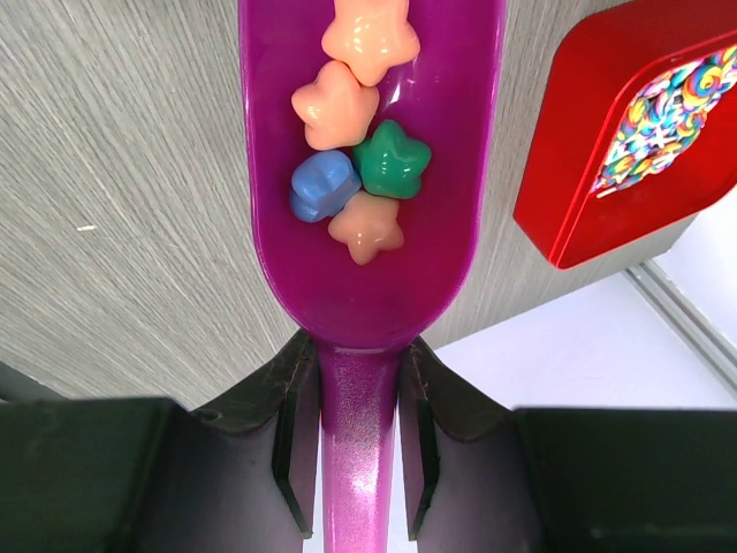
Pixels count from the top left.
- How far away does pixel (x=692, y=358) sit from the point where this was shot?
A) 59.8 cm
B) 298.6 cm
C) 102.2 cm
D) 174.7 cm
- A)
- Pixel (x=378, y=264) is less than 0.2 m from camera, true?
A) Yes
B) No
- A)
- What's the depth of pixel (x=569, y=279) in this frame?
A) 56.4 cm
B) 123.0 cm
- A)
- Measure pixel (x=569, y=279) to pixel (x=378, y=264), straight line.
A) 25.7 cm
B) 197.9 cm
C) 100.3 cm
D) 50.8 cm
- D)
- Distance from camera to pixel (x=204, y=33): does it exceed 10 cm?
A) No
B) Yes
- B)
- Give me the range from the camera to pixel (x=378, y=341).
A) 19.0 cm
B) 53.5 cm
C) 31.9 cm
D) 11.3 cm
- D)
